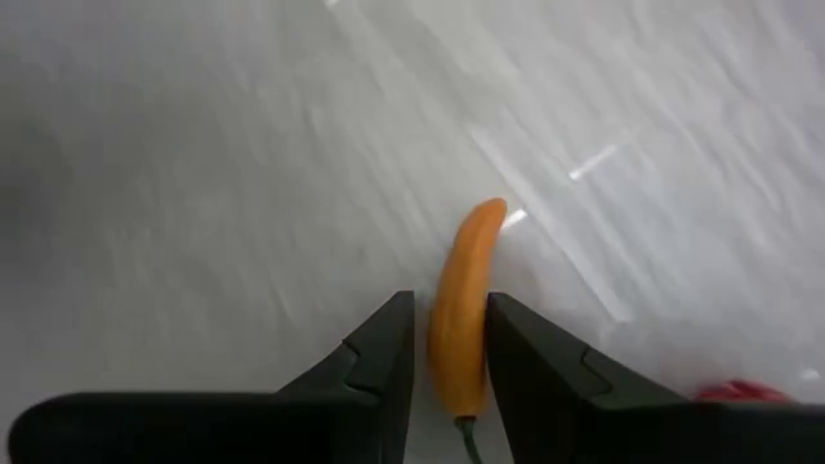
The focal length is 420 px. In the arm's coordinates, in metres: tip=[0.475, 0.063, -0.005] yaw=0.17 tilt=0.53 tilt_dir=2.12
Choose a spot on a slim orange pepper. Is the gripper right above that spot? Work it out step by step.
Slim orange pepper: at (465, 303)
Where the gripper would land: (453, 305)
Offset right in the picture: about 0.004 m
Offset up in the picture: about 0.000 m
Picture right, in the arm's axes = (cos(yaw), sin(yaw)) = (cos(0.17), sin(0.17)) = (0.986, 0.169)
Picture up, in the arm's axes = (-sin(yaw), cos(yaw)) = (-0.169, 0.986)
Move = offset right * picture right + offset up * picture up = 0.004 * (0.986, 0.169) + 0.000 * (-0.169, 0.986) = (0.004, 0.001) m
New position = tip + move = (0.475, 0.063) + (0.004, 0.001) = (0.479, 0.064) m
Distance to move = sqrt(0.004^2 + 0.001^2) = 0.004 m
Lined up (within 0.02 m)? 0.004 < 0.02, so yes
